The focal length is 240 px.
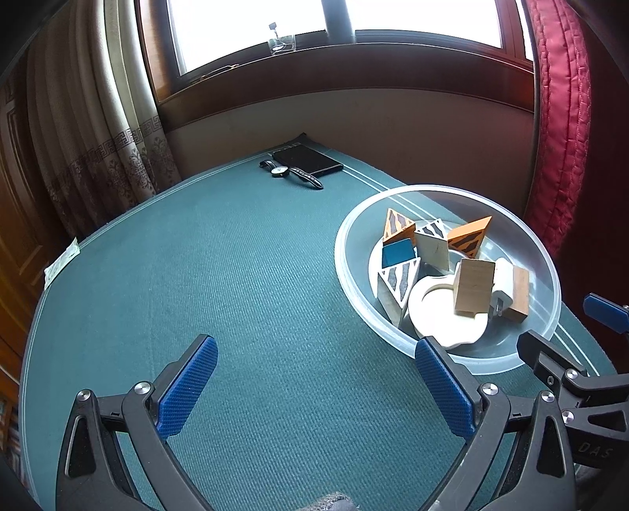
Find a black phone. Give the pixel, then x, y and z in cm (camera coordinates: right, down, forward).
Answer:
(307, 159), at (-1.3, -19.9, 42.1)

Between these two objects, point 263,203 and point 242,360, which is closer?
point 242,360

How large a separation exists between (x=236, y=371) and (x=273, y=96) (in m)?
0.581

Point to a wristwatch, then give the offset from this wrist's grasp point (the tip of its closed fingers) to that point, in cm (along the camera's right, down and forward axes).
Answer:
(291, 173), offset (-4.0, -19.8, 27.2)

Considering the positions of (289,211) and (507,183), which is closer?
(289,211)

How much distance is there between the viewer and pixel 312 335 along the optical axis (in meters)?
0.186

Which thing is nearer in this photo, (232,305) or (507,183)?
(232,305)

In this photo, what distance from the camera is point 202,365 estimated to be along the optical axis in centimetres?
9.3

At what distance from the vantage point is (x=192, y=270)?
0.259 meters

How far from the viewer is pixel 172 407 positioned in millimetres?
63

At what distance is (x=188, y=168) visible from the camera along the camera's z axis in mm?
663

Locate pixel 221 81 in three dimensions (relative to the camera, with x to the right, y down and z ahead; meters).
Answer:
(-0.240, -0.476, 0.451)

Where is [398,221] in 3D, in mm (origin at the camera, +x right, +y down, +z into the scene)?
(80, -42, 218)

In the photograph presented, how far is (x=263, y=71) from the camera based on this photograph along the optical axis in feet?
1.399

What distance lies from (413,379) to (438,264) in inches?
4.14

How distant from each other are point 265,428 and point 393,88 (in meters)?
0.606

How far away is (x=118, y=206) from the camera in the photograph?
2.034 feet

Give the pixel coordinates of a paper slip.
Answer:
[61, 261]

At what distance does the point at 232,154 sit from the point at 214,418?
655 millimetres

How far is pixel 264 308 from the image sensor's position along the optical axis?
0.687 ft

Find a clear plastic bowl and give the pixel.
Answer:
(346,267)
